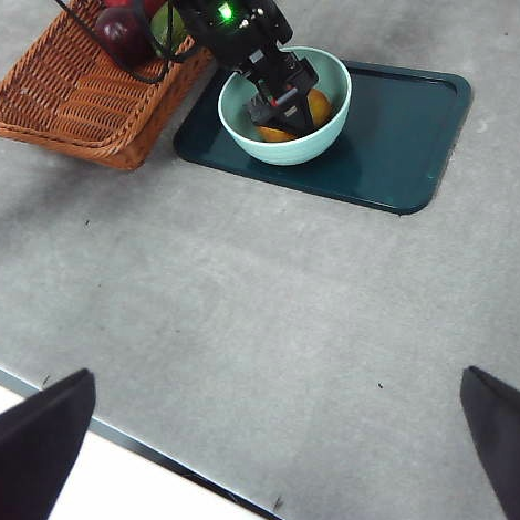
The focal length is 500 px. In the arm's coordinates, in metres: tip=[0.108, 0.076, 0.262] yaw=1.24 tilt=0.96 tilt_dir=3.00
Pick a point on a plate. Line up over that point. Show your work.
Plate: at (402, 123)
Where the gripper would land: (371, 506)
Offset right in the image ≈ 0.059 m
Offset up in the image ≈ 0.323 m
Image right, in the arm's axes = (cos(yaw), sin(yaw)) = (cos(1.24), sin(1.24)) = (0.325, 0.946)
Image up, in the arm's axes = (-sin(yaw), cos(yaw)) = (-0.946, 0.325)
Move = offset right · image right + offset up · image up = 0.059 · (0.325, 0.946) + 0.323 · (-0.946, 0.325) = (-0.286, 0.161) m
Goal = tip + move = (0.108, 0.076) + (-0.286, 0.161) = (-0.178, 0.237) m
Length of the move = √((-0.286)² + 0.161²) = 0.328 m
Lined up to begin with (within 0.02 m)? 0.328 ≥ 0.02, so no
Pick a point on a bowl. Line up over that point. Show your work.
Bowl: at (246, 138)
Where the gripper would land: (371, 506)
Offset right in the image ≈ -0.081 m
Offset up in the image ≈ 0.297 m
Image right, in the arm's axes = (cos(yaw), sin(yaw)) = (cos(1.24), sin(1.24)) = (0.325, 0.946)
Image up, in the arm's axes = (-sin(yaw), cos(yaw)) = (-0.946, 0.325)
Move = offset right · image right + offset up · image up = -0.081 · (0.325, 0.946) + 0.297 · (-0.946, 0.325) = (-0.307, 0.020) m
Goal = tip + move = (0.108, 0.076) + (-0.307, 0.020) = (-0.199, 0.096) m
Length of the move = √((-0.307)² + 0.020²) = 0.308 m
Lined up to begin with (within 0.02 m)? 0.308 ≥ 0.02, so no
